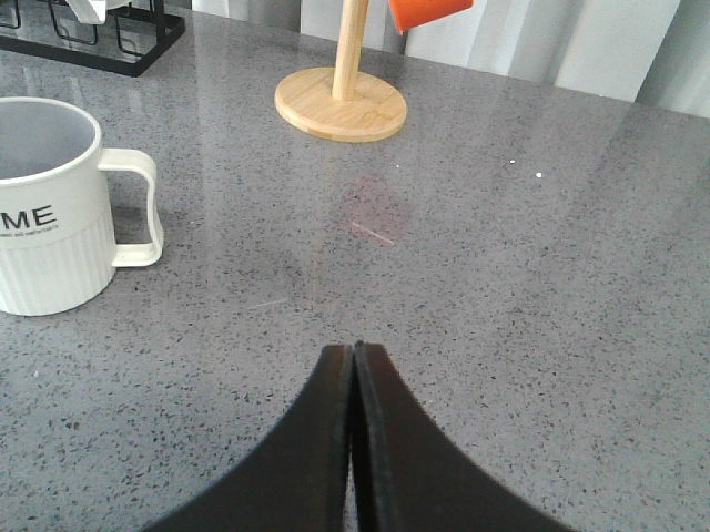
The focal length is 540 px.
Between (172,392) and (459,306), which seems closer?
(172,392)

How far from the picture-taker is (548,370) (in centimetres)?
34.4

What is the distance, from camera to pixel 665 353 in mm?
371

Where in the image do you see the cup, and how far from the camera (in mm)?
(56, 205), 275 mm

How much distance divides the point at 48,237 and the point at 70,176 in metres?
0.04

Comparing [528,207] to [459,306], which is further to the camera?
[528,207]

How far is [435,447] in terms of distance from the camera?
0.07 meters

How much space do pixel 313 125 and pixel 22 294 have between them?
11.27 inches

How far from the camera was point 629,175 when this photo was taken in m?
0.54

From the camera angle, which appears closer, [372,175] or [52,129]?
[52,129]

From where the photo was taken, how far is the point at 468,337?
1.160ft

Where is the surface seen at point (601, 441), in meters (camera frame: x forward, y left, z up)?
(0.312, -0.142, -0.107)

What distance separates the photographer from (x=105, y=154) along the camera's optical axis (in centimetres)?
30.1

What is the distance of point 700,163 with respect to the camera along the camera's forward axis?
582 millimetres

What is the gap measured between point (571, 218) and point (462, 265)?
13.1 centimetres

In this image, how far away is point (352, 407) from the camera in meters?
0.09

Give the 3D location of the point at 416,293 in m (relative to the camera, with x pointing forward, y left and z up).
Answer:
(0.376, -0.045, -0.028)

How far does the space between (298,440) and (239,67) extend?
56.6 centimetres
